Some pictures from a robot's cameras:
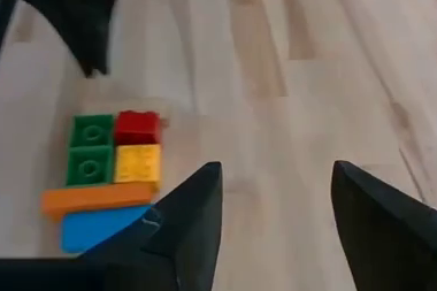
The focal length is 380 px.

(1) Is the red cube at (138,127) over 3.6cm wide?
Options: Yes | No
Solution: No
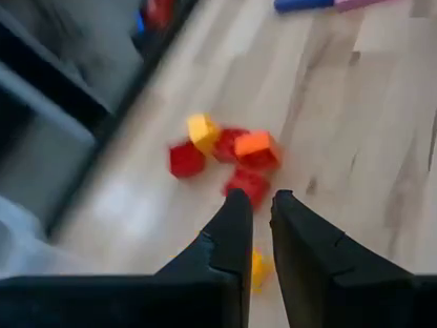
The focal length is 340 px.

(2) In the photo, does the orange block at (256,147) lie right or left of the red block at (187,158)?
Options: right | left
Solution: right
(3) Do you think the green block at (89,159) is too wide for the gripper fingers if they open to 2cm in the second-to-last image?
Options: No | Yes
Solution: Yes
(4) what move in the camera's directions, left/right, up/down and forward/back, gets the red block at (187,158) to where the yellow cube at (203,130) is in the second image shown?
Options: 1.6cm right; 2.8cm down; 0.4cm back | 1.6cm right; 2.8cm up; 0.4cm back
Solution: 1.6cm right; 2.8cm up; 0.4cm back
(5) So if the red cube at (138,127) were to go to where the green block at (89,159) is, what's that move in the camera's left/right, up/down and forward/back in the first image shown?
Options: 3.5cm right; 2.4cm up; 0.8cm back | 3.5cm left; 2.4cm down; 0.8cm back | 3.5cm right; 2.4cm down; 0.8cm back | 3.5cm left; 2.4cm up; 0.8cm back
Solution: 3.5cm left; 2.4cm down; 0.8cm back
